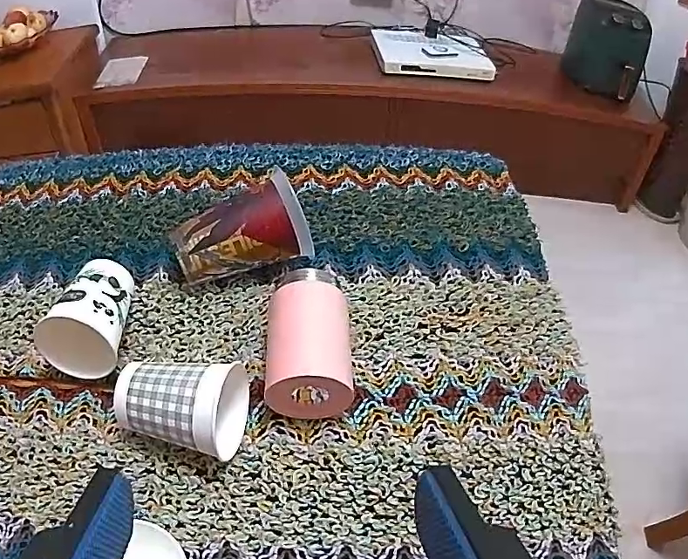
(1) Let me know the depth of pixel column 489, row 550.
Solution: 8.4 centimetres
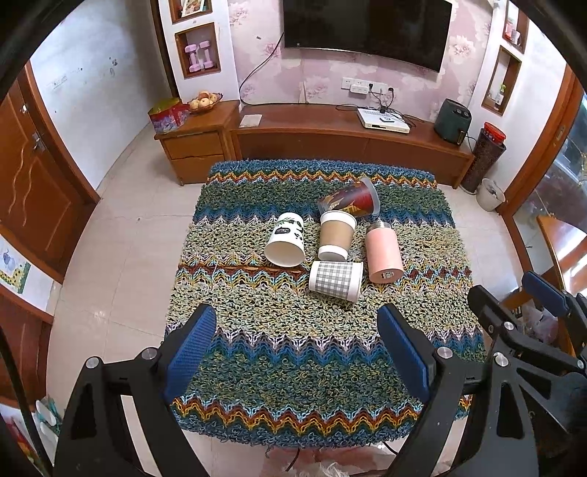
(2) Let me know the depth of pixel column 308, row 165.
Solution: 58.4 centimetres
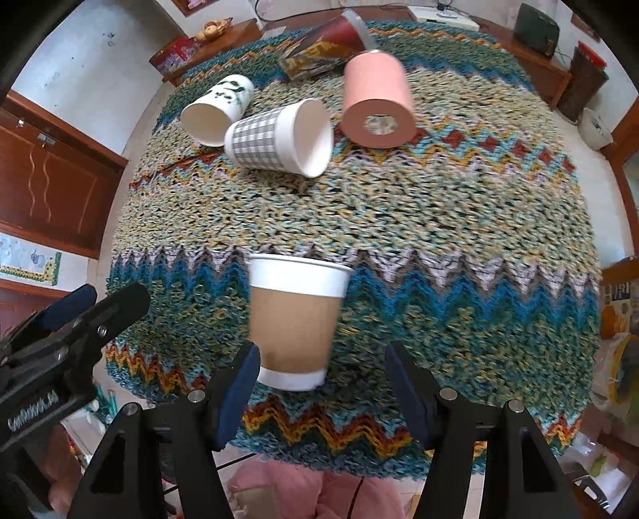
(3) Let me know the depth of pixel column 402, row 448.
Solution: 16.5 centimetres
